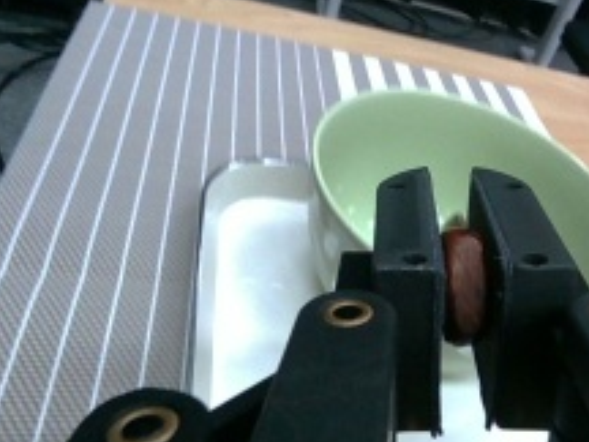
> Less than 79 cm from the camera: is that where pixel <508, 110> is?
yep
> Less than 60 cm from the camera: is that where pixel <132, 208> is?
yep
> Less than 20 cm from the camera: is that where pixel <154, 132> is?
nope
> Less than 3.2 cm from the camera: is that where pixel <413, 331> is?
nope
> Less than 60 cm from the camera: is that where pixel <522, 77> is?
yep
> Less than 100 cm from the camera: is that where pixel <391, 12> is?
nope
